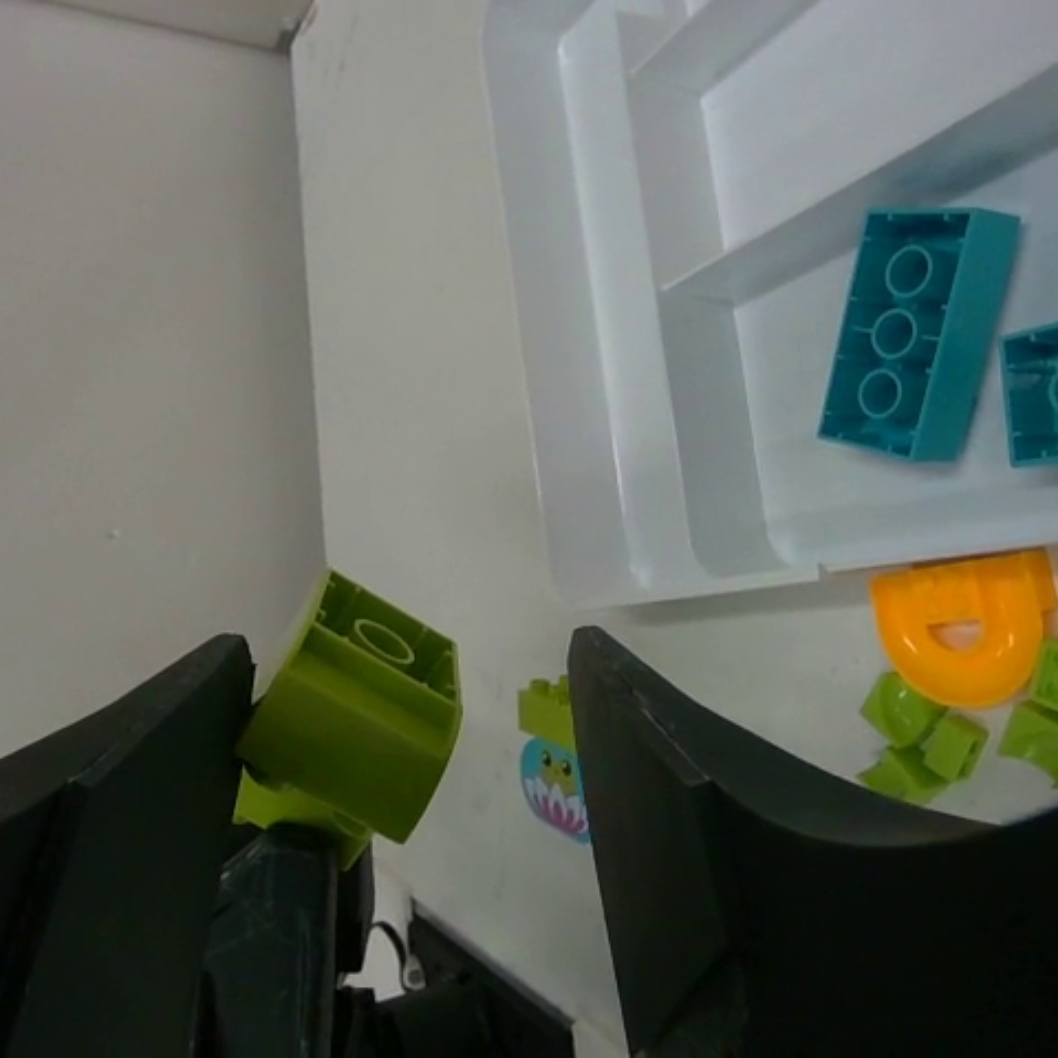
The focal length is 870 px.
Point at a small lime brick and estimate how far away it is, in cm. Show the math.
Pixel: (953, 748)
Edge pixels: (941, 773), (968, 718)
Apparent size = sqrt((968 - 941)**2 + (773 - 718)**2) = 61 px
Real size ~ 1.8 cm
Distance = focal length * real size / apparent size = 870 * 1.8 / 61 = 25.7 cm
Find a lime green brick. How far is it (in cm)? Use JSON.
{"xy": [1056, 743], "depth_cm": 21.5}
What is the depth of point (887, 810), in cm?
7.2
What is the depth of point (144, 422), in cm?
76.2
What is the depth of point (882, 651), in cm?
26.7
